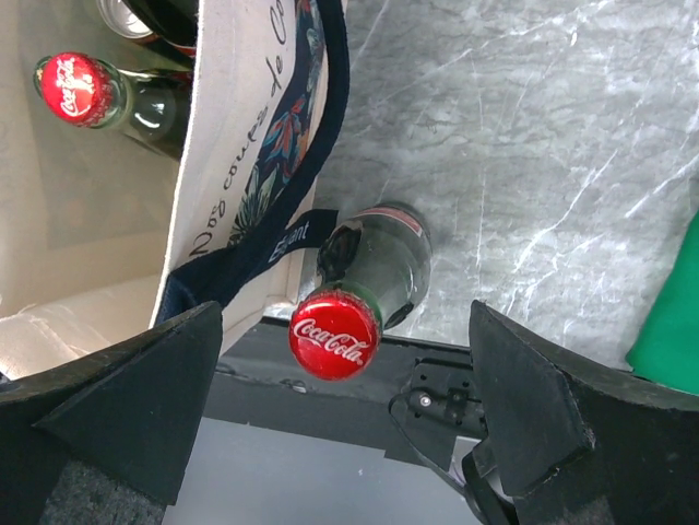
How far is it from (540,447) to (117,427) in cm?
8.7

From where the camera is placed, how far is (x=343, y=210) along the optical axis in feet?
1.327

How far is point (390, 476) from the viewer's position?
0.443 m

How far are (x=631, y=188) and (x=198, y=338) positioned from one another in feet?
1.241

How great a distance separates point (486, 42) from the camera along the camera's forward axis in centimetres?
36.2

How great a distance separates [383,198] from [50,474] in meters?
0.351

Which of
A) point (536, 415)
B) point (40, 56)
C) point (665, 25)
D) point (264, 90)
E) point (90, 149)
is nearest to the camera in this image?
point (536, 415)

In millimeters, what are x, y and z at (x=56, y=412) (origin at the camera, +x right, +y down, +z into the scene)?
(-49, 25, 69)

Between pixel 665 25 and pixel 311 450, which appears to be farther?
pixel 311 450

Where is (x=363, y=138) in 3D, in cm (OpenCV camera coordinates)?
(0.5, -11.1, 39.1)

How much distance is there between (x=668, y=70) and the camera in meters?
0.345

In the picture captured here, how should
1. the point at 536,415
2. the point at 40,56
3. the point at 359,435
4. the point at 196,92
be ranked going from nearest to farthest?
1. the point at 536,415
2. the point at 196,92
3. the point at 40,56
4. the point at 359,435

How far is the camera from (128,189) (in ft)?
1.198

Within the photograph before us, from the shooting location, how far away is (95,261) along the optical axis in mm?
328

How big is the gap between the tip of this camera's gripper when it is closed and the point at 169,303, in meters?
0.073

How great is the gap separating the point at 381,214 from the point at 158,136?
0.119m

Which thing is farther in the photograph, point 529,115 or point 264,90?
point 529,115

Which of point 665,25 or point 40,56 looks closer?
point 40,56

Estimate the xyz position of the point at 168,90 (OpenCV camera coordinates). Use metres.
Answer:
(-0.094, -0.084, 0.212)

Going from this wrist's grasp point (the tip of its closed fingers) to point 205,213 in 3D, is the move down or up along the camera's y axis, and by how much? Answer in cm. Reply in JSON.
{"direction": "up", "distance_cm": 3.9}

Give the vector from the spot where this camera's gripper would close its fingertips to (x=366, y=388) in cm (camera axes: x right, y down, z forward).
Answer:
(1.4, 11.0, 27.9)

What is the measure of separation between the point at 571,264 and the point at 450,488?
0.836ft

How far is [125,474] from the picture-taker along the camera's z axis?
3.50 inches

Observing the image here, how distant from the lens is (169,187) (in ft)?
1.352

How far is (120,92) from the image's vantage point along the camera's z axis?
0.176 meters

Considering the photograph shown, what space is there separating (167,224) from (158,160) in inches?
2.46

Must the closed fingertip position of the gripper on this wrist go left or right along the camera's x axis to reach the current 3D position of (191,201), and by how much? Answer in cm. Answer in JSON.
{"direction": "left", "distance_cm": 6.0}
